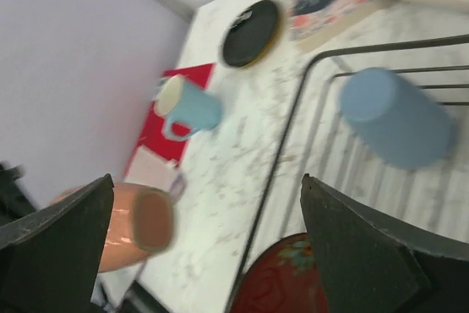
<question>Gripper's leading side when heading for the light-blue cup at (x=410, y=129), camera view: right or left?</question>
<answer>Right</answer>
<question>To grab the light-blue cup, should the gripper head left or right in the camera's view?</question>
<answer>Right</answer>
